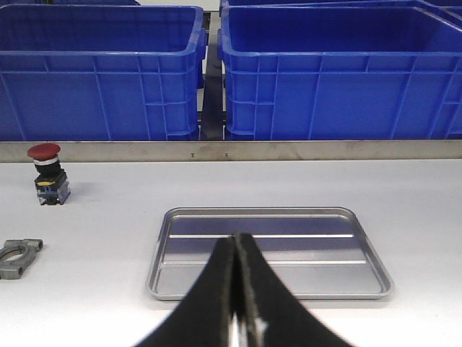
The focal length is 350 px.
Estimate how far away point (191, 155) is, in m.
0.597
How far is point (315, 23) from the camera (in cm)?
78.8
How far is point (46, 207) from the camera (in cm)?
47.6
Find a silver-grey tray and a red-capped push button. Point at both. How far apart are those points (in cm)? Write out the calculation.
Silver-grey tray: at (318, 249), depth ≈ 39.7 cm
Red-capped push button: at (42, 152), depth ≈ 45.3 cm
Difference across the image ≈ 35.3 cm
Depth difference = 45.3 − 39.7 = 5.6 cm
Straight-line distance = √(difference across the image² + depth difference²) = √(35.3² + 5.6²) = 35.7 cm
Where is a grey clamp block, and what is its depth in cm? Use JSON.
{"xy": [11, 269], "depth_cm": 35.5}
